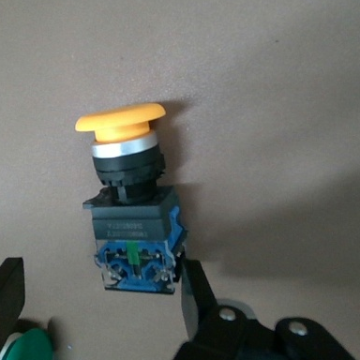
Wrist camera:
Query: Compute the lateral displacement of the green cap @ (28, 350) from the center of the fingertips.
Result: left 4.4 cm
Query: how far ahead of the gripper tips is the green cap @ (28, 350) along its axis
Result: approximately 2.8 cm
